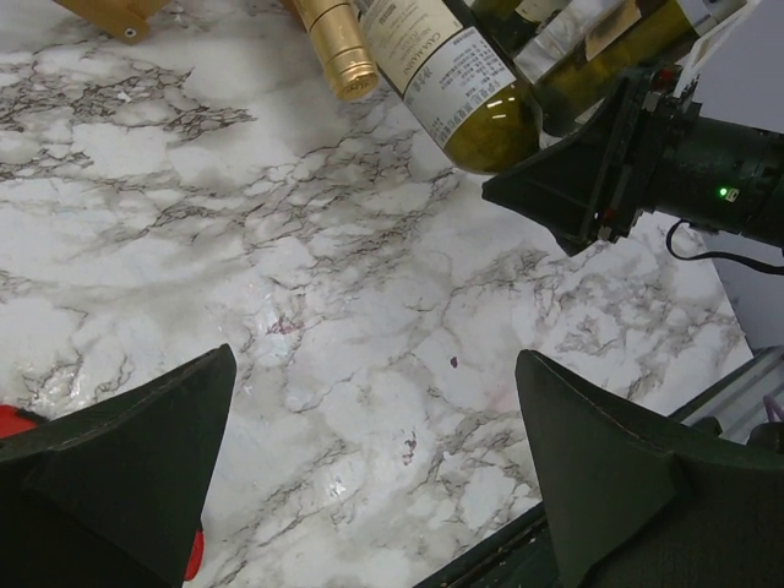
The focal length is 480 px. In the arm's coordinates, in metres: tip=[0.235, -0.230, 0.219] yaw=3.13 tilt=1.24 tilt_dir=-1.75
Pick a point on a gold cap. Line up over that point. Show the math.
Gold cap: pixel (331, 18)
Going straight down, the gripper lands at: (247, 415)
Gap right in the image ~ -0.003 m
Gap up in the image ~ 0.197 m
Image right, in the arm's axes = (cos(yaw), sin(yaw)) = (cos(3.13), sin(3.13)) = (-1.000, 0.012)
Image up, in the arm's axes = (-sin(yaw), cos(yaw)) = (-0.012, -1.000)
Move = gap right * image right + gap up * image up = -0.003 * (-1.000, 0.012) + 0.197 * (-0.012, -1.000) = (0.001, -0.197) m
Target = tip + move = (0.235, -0.230) + (0.001, -0.197) = (0.236, -0.427) m
Distance to move = sqrt(0.001**2 + (-0.197)**2) = 0.197 m
Lined up before the move (within 0.02 m)? 0.197 >= 0.02, so no
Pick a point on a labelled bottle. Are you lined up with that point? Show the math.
Labelled bottle: pixel (450, 76)
Going straight down, the gripper lands at: (247, 415)
Gap right in the image ~ 0.081 m
Gap up in the image ~ 0.204 m
Image right, in the arm's axes = (cos(yaw), sin(yaw)) = (cos(3.13), sin(3.13)) = (-1.000, 0.012)
Image up, in the arm's axes = (-sin(yaw), cos(yaw)) = (-0.012, -1.000)
Move = gap right * image right + gap up * image up = 0.081 * (-1.000, 0.012) + 0.204 * (-0.012, -1.000) = (-0.083, -0.203) m
Target = tip + move = (0.235, -0.230) + (-0.083, -0.203) = (0.152, -0.433) m
Distance to move = sqrt((-0.083)**2 + (-0.203)**2) = 0.219 m
Lined up (within 0.02 m)? 0.219 >= 0.02, so no
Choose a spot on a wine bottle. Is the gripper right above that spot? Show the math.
Wine bottle: pixel (638, 31)
Going straight down, the gripper lands at: (247, 415)
Gap right in the image ~ 0.282 m
Gap up in the image ~ 0.336 m
Image right, in the arm's axes = (cos(yaw), sin(yaw)) = (cos(3.13), sin(3.13)) = (-1.000, 0.012)
Image up, in the arm's axes = (-sin(yaw), cos(yaw)) = (-0.012, -1.000)
Move = gap right * image right + gap up * image up = 0.282 * (-1.000, 0.012) + 0.336 * (-0.012, -1.000) = (-0.286, -0.333) m
Target = tip + move = (0.235, -0.230) + (-0.286, -0.333) = (-0.051, -0.563) m
Distance to move = sqrt((-0.286)**2 + (-0.333)**2) = 0.439 m
Lined up (within 0.02 m)? 0.439 >= 0.02, so no
